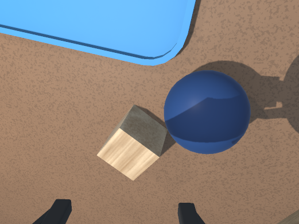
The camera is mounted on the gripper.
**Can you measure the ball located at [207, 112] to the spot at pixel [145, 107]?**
3.7 inches.

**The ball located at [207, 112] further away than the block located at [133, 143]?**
No.

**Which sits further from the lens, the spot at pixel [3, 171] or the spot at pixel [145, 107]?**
The spot at pixel [3, 171].

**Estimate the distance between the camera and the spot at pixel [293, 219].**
54.9 inches.

